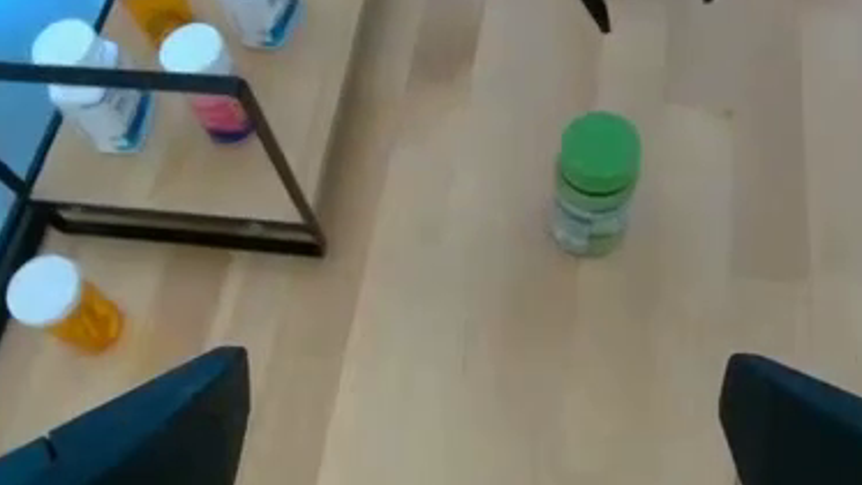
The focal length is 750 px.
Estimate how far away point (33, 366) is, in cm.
49.7
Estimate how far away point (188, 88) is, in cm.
35.5
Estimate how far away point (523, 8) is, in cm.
58.8
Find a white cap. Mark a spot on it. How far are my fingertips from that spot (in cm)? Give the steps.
Where the fingertips would meet: pixel (489, 391), depth ≈ 11.0 cm
White cap: pixel (47, 287), depth ≈ 44.7 cm
Ahead = object depth − fingertip depth = 44.7 − 11.0 = 33.7 cm
Right of the fingertips ≈ -23.3 cm
Down from the fingertips ≈ -0.3 cm
Distance = √(ahead² + right² + down²) = √(33.7² + (-23.3)² + (-0.3)²) = 41.0 cm
